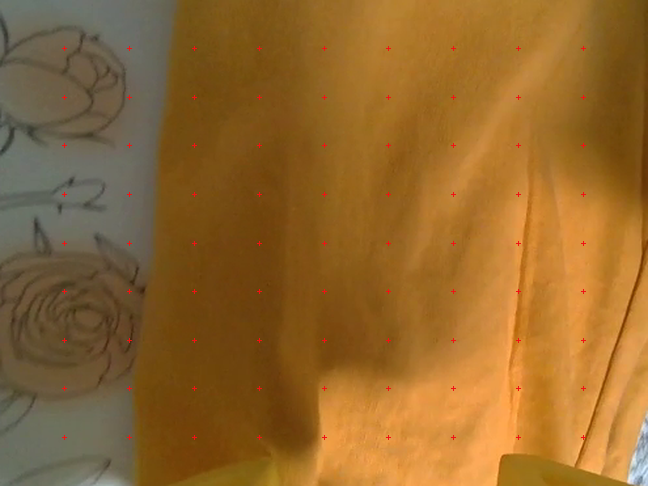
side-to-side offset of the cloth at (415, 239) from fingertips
Close to 0.7 centimetres to the right.
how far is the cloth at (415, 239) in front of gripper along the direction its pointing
I'd say 4.7 centimetres.
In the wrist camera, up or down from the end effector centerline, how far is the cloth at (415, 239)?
Roughly 2.9 centimetres up.
